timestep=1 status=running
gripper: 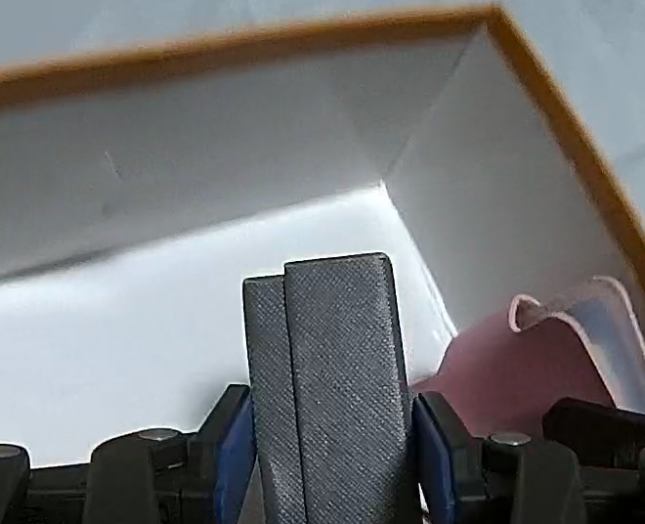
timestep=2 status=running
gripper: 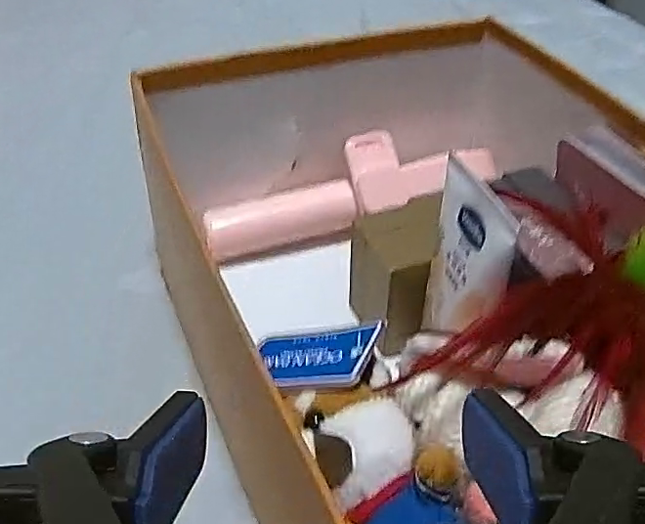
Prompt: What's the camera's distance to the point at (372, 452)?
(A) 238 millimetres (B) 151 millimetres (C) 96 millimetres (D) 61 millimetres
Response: (A) 238 millimetres

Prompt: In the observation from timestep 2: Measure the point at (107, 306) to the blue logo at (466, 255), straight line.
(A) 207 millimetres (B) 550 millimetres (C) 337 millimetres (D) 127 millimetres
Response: (A) 207 millimetres

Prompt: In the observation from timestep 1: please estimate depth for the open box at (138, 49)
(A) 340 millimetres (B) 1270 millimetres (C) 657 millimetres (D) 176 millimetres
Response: (D) 176 millimetres

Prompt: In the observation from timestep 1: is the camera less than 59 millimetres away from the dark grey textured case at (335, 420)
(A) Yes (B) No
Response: (B) No

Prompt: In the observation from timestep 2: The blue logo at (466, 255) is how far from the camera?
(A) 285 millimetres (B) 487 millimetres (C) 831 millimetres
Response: (A) 285 millimetres

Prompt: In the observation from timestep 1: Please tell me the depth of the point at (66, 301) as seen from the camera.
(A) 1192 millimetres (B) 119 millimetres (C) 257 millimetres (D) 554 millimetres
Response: (C) 257 millimetres

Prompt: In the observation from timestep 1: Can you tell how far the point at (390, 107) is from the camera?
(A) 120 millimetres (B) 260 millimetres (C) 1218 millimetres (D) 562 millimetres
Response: (B) 260 millimetres

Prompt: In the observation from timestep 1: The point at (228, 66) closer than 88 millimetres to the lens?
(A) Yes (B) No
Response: (B) No

